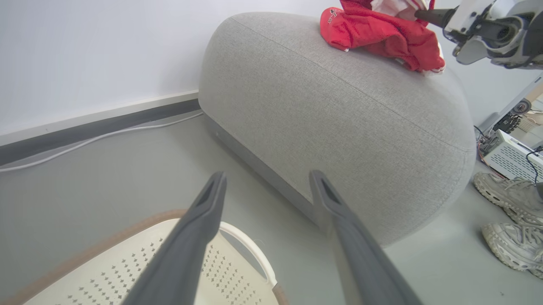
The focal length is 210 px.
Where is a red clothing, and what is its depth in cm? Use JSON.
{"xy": [382, 34], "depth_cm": 32.5}
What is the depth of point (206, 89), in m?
0.48
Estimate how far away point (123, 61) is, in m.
0.47
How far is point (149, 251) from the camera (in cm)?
28.8
